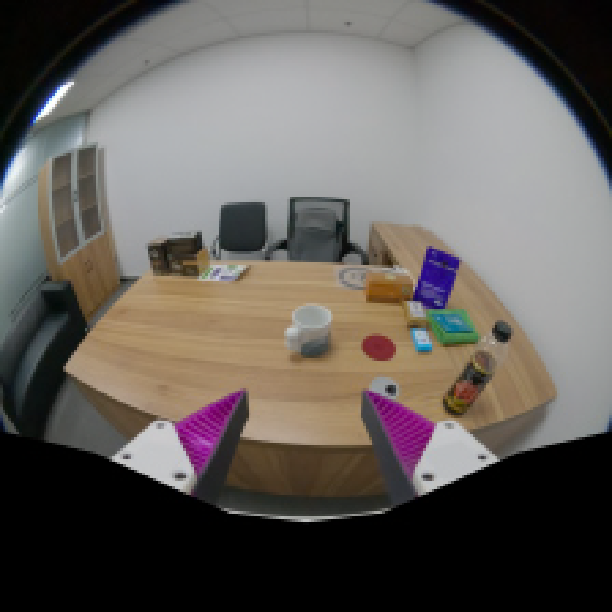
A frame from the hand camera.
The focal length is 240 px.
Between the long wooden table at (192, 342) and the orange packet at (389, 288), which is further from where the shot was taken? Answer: the orange packet
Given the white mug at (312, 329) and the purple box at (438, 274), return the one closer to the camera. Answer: Should be the white mug.
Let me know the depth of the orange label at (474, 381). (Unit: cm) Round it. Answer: 35 cm or so.
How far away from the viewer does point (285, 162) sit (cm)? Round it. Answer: 168 cm, roughly.
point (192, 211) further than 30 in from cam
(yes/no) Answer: yes
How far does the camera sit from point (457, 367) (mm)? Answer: It's roughly 523 mm from the lens.
